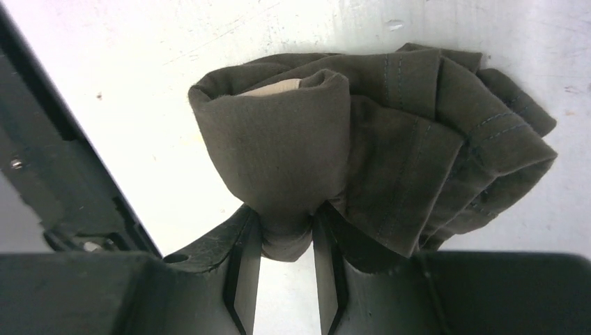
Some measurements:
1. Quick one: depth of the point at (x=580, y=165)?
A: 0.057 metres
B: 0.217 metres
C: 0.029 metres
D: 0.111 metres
D
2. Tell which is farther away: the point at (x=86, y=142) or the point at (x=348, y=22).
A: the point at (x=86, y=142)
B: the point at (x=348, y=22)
A
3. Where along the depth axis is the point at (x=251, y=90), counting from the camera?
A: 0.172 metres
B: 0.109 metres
B
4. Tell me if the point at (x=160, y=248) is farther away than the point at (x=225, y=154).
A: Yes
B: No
A
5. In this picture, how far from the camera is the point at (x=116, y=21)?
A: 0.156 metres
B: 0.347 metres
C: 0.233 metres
A
